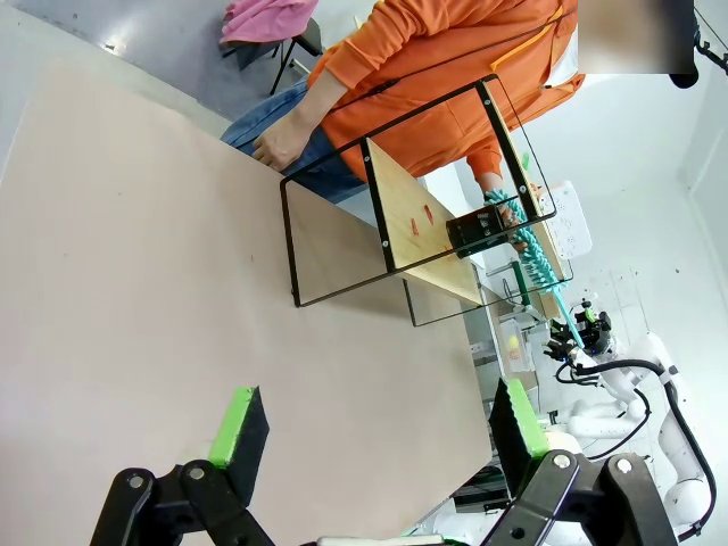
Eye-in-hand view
Estimate the distance from the camera to the shelf at x=421, y=222. (in centimetres) Answer: Maybe 63.2 cm.
Estimate how far the shelf at x=421, y=222 lies from the spot at pixel x=73, y=211 in the physical scene. (in centimetres) Answer: Best guess: 48.3 cm.
Between the spot at pixel x=73, y=211 and the spot at pixel x=675, y=148, how much farther out is the latter, in centimetres? Answer: The spot at pixel x=675, y=148 sits 227.4 cm further back.
How far is the spot at pixel x=568, y=112 from me, looking through this camera, in centimetres? Answer: Roughly 224.4 cm from the viewpoint.
Which is closer to the camera if you compare the spot at pixel x=39, y=444 and the spot at pixel x=304, y=197? Answer: The spot at pixel x=39, y=444 is closer to the camera.
distance camera the spot at pixel x=575, y=135
(in centimetres) Answer: That's 244.3 cm.
